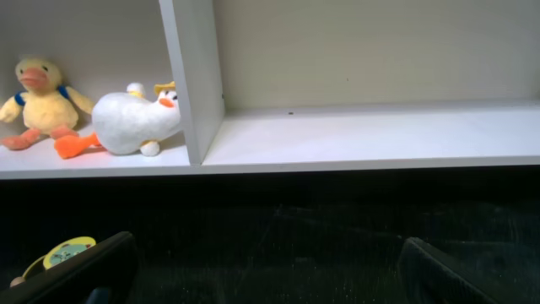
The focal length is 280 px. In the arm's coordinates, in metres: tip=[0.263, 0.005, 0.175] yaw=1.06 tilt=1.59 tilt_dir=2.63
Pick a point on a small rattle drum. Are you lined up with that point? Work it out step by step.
Small rattle drum: pixel (59, 252)
Spot straight below the gripper: below the picture
Error right in the picture ~ -0.245 m
Error up in the picture ~ 0.141 m
Picture right, in the arm's axes = (cos(yaw), sin(yaw)) = (cos(1.06), sin(1.06)) = (0.489, 0.872)
Picture up, in the arm's axes = (-sin(yaw), cos(yaw)) = (-0.872, 0.489)
Move = error right * picture right + error up * picture up = -0.245 * (0.489, 0.872) + 0.141 * (-0.872, 0.489) = (-0.243, -0.145) m
Target = tip + move = (0.263, 0.005) + (-0.243, -0.145) = (0.020, -0.140) m
Distance to move = sqrt((-0.243)**2 + (-0.145)**2) = 0.283 m
Lined up (within 0.02 m)? 0.283 >= 0.02, so no
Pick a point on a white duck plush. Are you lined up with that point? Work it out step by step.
White duck plush: pixel (136, 122)
Spot straight below the gripper: below the picture
Error right in the picture ~ -0.163 m
Error up in the picture ~ 0.228 m
Picture right, in the arm's axes = (cos(yaw), sin(yaw)) = (cos(1.06), sin(1.06)) = (0.489, 0.872)
Picture up, in the arm's axes = (-sin(yaw), cos(yaw)) = (-0.872, 0.489)
Move = error right * picture right + error up * picture up = -0.163 * (0.489, 0.872) + 0.228 * (-0.872, 0.489) = (-0.279, -0.031) m
Target = tip + move = (0.263, 0.005) + (-0.279, -0.031) = (-0.016, -0.026) m
Distance to move = sqrt((-0.279)**2 + (-0.031)**2) = 0.281 m
Lined up (within 0.02 m)? 0.281 >= 0.02, so no
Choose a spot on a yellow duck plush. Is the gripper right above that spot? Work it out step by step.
Yellow duck plush: pixel (38, 101)
Spot straight below the gripper: below the picture
Error right in the picture ~ -0.329 m
Error up in the picture ~ 0.293 m
Picture right, in the arm's axes = (cos(yaw), sin(yaw)) = (cos(1.06), sin(1.06)) = (0.489, 0.872)
Picture up, in the arm's axes = (-sin(yaw), cos(yaw)) = (-0.872, 0.489)
Move = error right * picture right + error up * picture up = -0.329 * (0.489, 0.872) + 0.293 * (-0.872, 0.489) = (-0.416, -0.144) m
Target = tip + move = (0.263, 0.005) + (-0.416, -0.144) = (-0.153, -0.139) m
Distance to move = sqrt((-0.416)**2 + (-0.144)**2) = 0.440 m
Lined up (within 0.02 m)? 0.440 >= 0.02, so no
